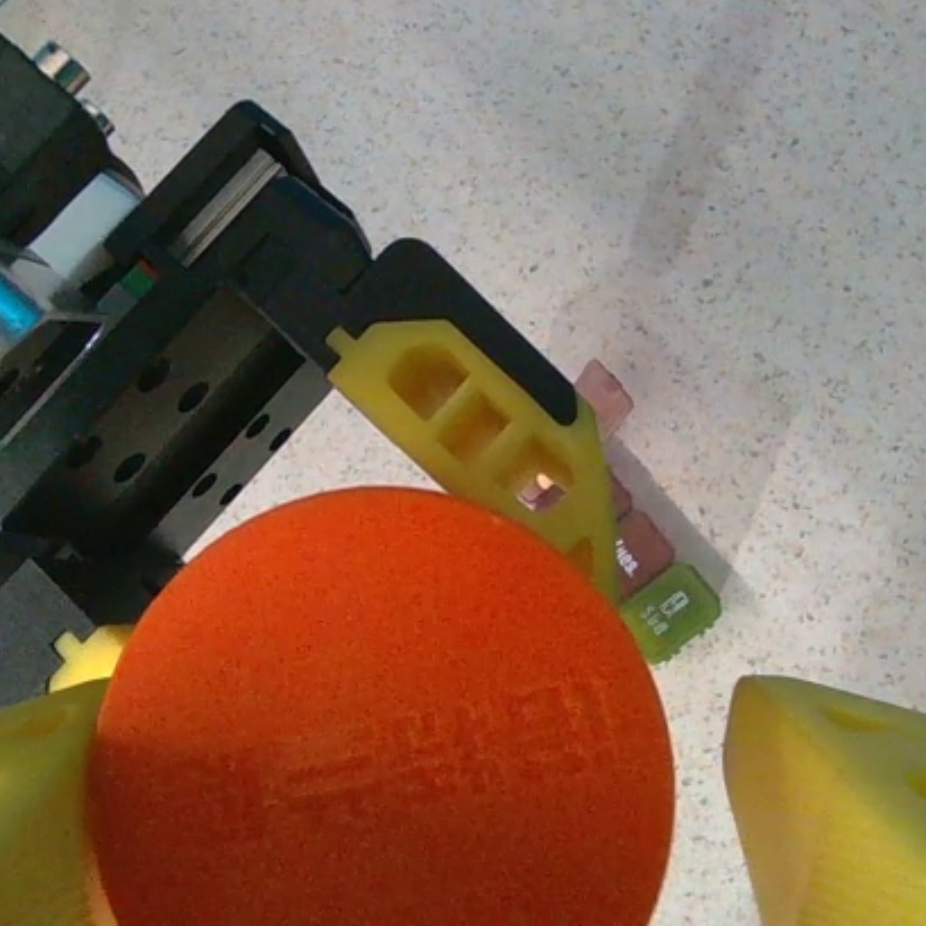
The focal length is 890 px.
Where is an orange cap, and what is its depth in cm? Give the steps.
Location: (381, 716)
Edge pixels: (103, 707), (659, 707)
Span in the image = 659 - 103 = 556 px
True span ≈ 4.8 cm
Distance = focal length * true span / span in the image = 890 * 4.8 / 556 = 7.7 cm
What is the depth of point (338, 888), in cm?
7.0
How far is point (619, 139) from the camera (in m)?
0.46
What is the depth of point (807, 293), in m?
0.42
